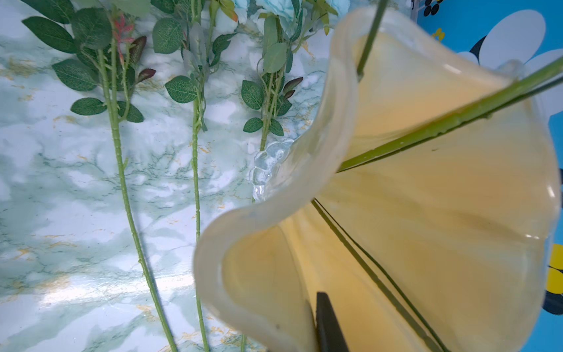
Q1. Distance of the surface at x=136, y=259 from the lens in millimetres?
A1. About 315 mm.

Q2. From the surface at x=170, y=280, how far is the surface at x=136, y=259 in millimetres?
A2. Just about 51 mm.

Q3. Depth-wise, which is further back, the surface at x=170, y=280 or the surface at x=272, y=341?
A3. Probably the surface at x=170, y=280.

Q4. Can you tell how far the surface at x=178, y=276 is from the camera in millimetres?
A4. About 332 mm from the camera.

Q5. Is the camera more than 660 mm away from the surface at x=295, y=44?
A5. no

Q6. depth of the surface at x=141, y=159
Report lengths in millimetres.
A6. I'd estimate 305 mm.

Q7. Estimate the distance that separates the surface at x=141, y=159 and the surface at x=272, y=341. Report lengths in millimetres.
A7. Best guess: 305 mm.

